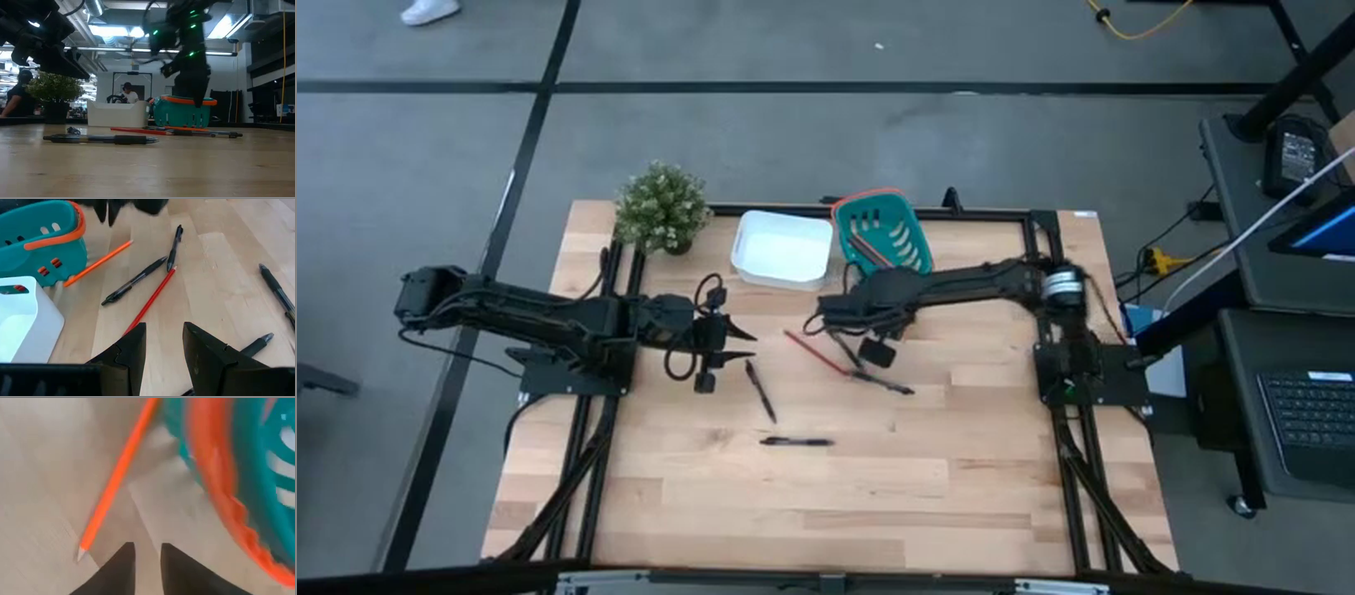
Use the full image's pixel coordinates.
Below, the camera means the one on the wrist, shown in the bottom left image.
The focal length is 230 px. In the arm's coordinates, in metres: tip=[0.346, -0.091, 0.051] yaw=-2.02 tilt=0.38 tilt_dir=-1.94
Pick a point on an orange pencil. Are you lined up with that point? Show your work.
Orange pencil: pixel (117, 472)
Going straight down, the gripper lands at: (110, 517)
Error right in the picture ≈ 0.006 m
Error up in the picture ≈ 0.032 m
Picture right, in the arm's axes = (cos(yaw), sin(yaw)) = (cos(-2.02), sin(-2.02)) = (-0.434, -0.901)
Picture up, in the arm's axes = (-sin(yaw), cos(yaw)) = (0.901, -0.434)
Move = error right × picture right + error up × picture up = 0.006 × (-0.434, -0.901) + 0.032 × (0.901, -0.434) = (0.026, -0.019) m
Target = tip + move = (0.346, -0.091) + (0.026, -0.019) = (0.372, -0.110) m
Distance to move = √(0.026² + (-0.019)²) = 0.032 m
Lined up (within 0.02 m)? 0.032 ≥ 0.02, so no
